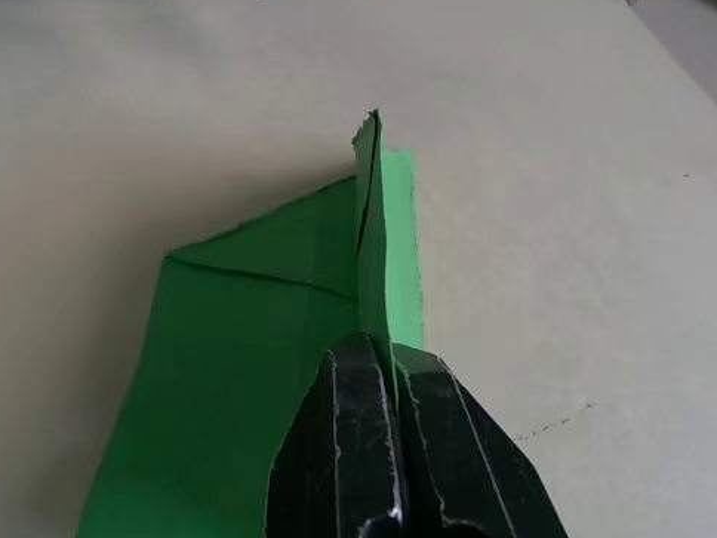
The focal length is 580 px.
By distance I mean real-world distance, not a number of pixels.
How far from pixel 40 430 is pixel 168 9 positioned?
0.538ft

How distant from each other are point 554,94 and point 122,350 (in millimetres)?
218

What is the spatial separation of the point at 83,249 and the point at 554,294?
0.136 m

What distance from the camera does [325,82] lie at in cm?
21.3

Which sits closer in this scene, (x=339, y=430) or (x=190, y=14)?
(x=339, y=430)

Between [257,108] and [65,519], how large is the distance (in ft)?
0.446

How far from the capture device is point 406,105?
0.219 meters

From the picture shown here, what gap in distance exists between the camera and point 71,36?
19.0 cm

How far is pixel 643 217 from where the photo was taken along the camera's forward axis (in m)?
0.226

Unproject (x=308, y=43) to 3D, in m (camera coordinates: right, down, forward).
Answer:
(-0.019, -0.087, 0.225)

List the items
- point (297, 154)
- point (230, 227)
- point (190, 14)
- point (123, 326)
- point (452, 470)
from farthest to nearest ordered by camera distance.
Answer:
point (190, 14), point (297, 154), point (230, 227), point (123, 326), point (452, 470)

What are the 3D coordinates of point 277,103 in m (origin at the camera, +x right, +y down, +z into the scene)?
(-0.028, -0.057, 0.199)

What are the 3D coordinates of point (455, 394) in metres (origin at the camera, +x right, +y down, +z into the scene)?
(0.012, 0.016, 0.073)

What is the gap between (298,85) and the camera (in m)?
0.208

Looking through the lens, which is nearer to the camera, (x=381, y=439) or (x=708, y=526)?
(x=381, y=439)

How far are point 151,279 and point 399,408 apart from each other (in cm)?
9.2

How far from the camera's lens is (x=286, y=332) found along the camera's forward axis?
5.47 inches

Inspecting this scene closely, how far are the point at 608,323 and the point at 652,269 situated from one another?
0.041m

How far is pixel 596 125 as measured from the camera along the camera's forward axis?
26.0cm

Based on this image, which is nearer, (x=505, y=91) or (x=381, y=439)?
(x=381, y=439)

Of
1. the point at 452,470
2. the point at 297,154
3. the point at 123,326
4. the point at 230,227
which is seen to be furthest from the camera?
the point at 297,154

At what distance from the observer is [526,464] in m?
0.066

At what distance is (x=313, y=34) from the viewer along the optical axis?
0.755 ft
